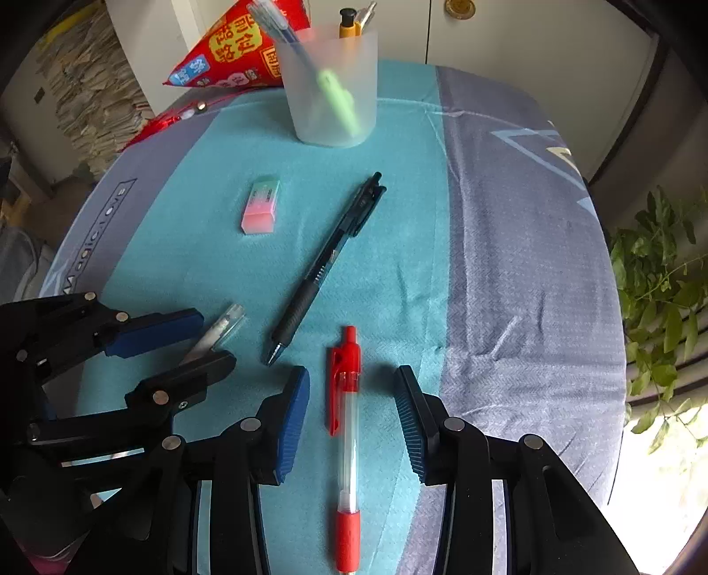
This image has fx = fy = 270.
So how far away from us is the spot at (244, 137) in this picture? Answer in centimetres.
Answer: about 21.3 cm
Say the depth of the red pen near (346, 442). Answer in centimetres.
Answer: about 11.4 cm
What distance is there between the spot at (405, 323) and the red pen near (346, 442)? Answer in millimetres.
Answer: about 65 mm
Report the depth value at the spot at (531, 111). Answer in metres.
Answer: about 0.226 m
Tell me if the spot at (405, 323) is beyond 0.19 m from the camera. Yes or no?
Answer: no
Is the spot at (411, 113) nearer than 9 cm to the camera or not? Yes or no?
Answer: no
